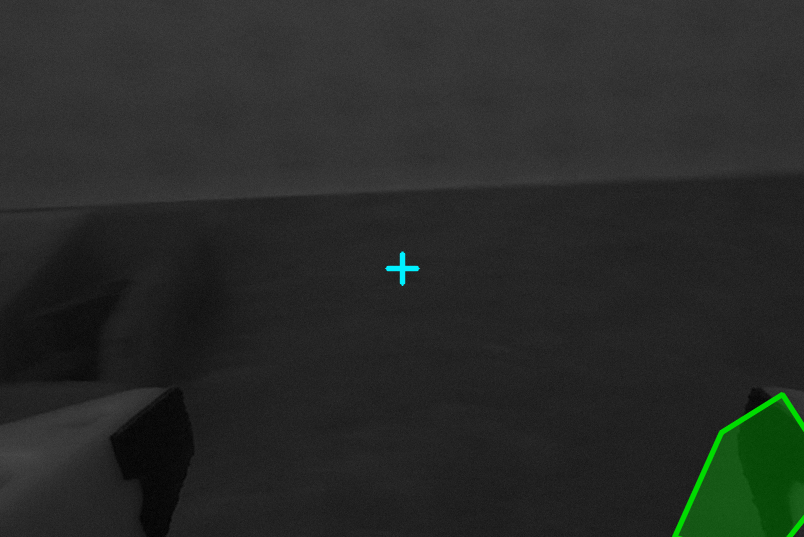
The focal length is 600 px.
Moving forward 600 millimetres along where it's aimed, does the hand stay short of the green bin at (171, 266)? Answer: no
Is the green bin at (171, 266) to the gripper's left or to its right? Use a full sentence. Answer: Relative to the gripper, the green bin at (171, 266) is on the left.
